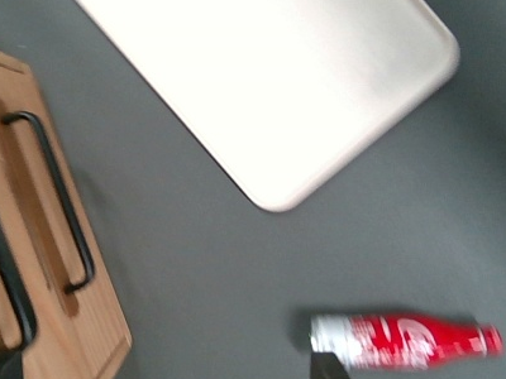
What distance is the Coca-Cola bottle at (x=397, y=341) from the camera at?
49.7 centimetres

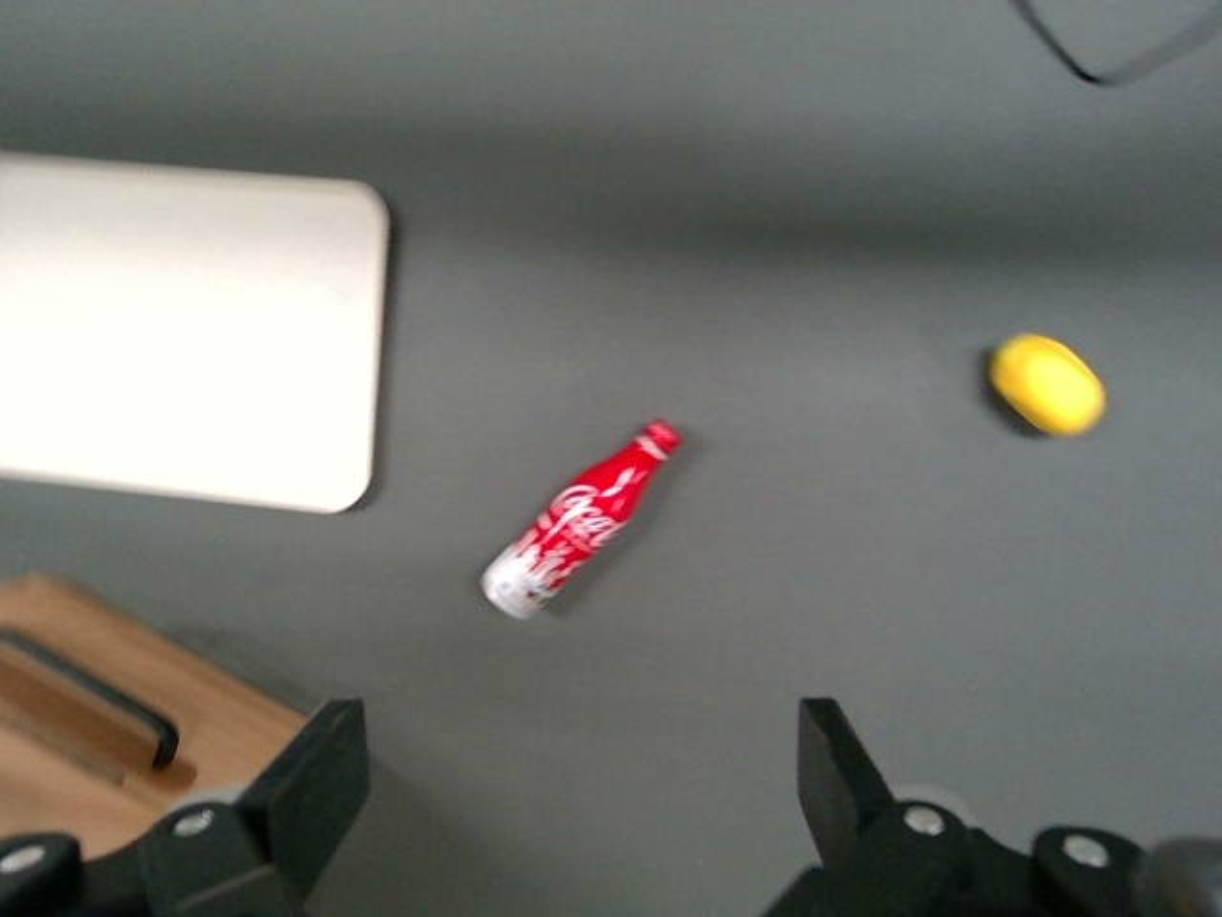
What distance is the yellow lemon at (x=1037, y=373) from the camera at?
52.2 centimetres

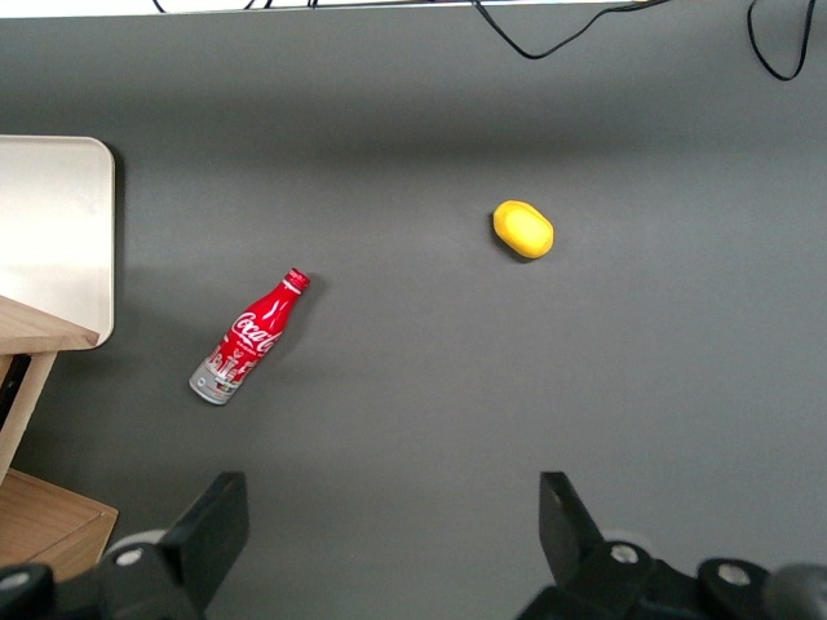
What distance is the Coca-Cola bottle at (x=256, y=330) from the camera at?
59.3 centimetres

